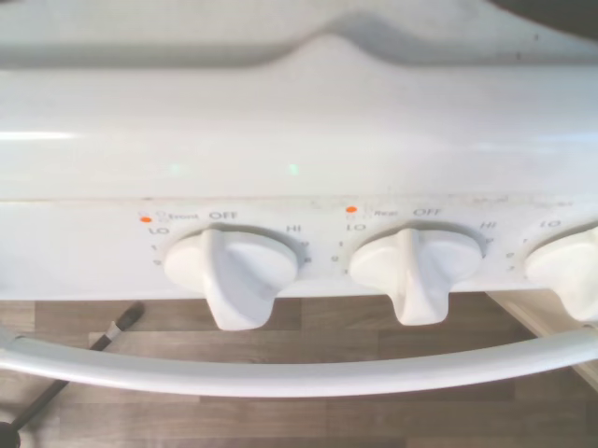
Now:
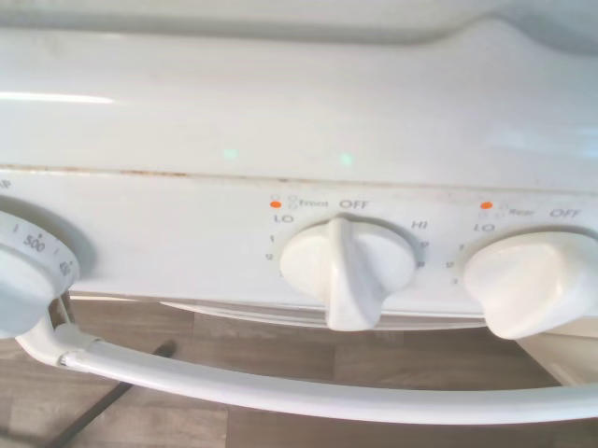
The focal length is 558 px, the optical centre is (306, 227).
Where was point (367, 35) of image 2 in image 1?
[212, 50]
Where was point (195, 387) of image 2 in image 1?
[117, 378]
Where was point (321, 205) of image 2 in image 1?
[192, 218]
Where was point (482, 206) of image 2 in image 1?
[348, 210]
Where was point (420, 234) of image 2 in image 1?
[297, 236]
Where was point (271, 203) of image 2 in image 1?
[141, 219]
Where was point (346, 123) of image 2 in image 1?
[192, 146]
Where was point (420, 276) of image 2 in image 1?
[310, 270]
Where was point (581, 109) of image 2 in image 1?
[419, 122]
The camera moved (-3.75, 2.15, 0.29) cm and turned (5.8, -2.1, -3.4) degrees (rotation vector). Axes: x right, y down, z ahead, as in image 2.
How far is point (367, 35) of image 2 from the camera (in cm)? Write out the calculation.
Same point in image 1: (212, 50)
Lens distortion: small
Corrected for the turn = (212, 50) rotated by (-5.8, 2.1, 3.4) degrees = (244, 107)
Disparity in x = 244 - 367 = -123 px
Pixels from centre = 244 - 306 = -62 px
Depth = (focal length * move right - pixels from centre * move ahead) / disparity = (558 * (-3.75) - (-62) * 0.29) / (-123) = (-2092.5 - (-17.98)) / (-123) = -2074.52 / (-123) = 16.9 cm
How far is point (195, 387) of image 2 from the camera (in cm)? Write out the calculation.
Same point in image 1: (117, 378)
Lens distortion: small
Corrected for the turn = (117, 378) rotated by (-5.8, 2.1, 3.4) degrees = (123, 427)
Disparity in x = 123 - 195 = -72 px
Pixels from centre = 123 - 306 = -183 px
Depth = (focal length * move right - pixels from centre * move ahead) / disparity = (558 * (-3.75) - (-183) * 0.29) / (-72) = (-2092.5 - (-53.07)) / (-72) = -2039.43 / (-72) = 28.3 cm
